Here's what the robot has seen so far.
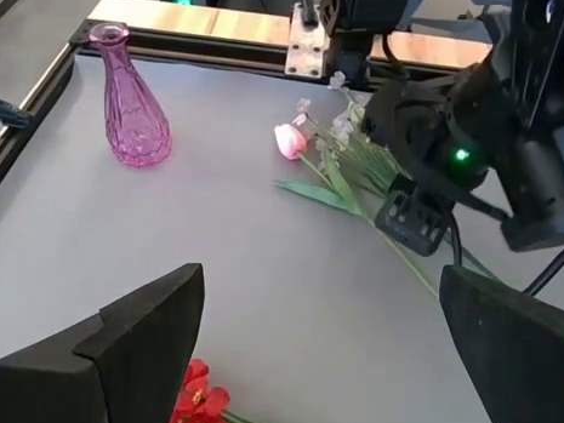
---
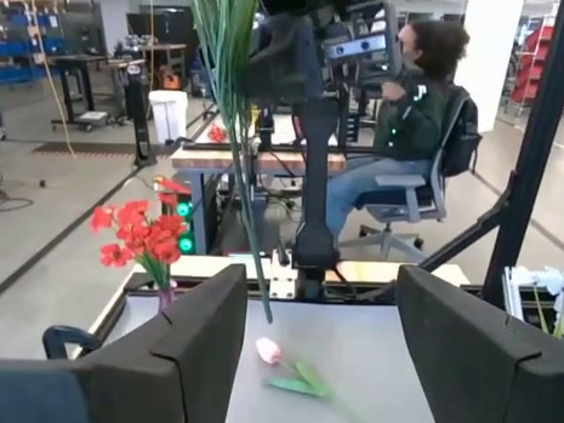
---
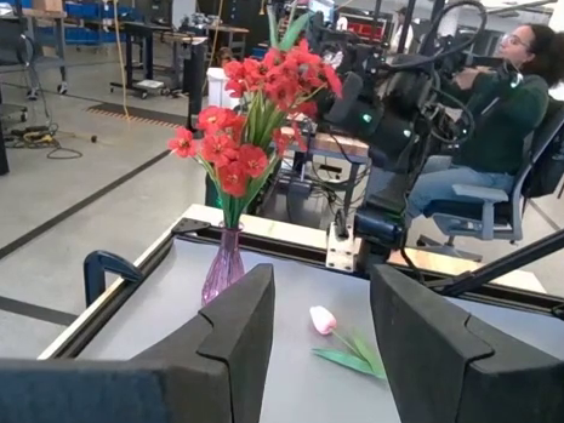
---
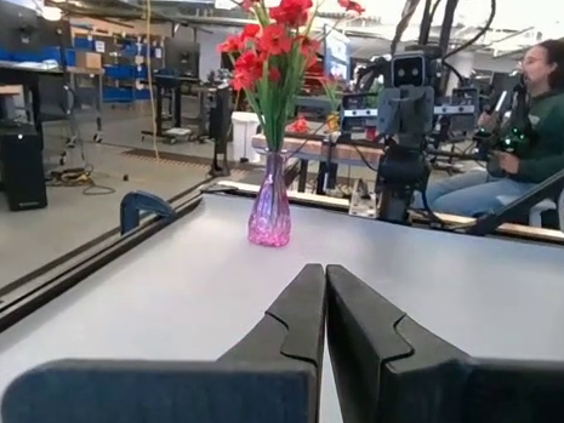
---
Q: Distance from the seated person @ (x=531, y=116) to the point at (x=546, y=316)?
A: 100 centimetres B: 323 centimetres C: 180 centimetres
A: C
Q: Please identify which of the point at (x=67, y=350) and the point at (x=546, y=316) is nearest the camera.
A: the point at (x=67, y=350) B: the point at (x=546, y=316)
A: A
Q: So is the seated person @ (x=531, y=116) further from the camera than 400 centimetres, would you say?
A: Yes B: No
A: B
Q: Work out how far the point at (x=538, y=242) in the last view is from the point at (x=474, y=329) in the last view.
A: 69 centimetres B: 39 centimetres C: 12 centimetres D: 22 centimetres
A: B
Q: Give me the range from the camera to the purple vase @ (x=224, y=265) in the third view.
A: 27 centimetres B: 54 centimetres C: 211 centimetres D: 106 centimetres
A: B
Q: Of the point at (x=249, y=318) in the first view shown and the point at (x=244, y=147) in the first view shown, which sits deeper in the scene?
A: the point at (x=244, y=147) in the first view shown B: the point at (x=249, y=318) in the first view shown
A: A
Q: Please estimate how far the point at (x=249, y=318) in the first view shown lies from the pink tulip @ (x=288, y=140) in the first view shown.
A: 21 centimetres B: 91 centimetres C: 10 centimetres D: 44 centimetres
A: A
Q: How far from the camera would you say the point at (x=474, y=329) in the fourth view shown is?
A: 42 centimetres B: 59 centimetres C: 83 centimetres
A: A
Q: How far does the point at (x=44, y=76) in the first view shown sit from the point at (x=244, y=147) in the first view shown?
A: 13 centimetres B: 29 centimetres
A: B
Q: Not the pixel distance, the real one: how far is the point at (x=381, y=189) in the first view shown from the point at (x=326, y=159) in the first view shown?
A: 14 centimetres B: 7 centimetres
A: B
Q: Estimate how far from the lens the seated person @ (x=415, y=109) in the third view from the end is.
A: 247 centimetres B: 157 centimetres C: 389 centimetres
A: B
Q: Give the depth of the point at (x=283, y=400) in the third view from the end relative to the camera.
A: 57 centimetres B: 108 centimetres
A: A
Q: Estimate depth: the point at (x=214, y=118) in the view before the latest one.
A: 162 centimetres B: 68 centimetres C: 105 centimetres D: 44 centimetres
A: D
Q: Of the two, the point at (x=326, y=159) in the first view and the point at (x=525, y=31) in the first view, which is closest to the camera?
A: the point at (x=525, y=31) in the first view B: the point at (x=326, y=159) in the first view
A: A
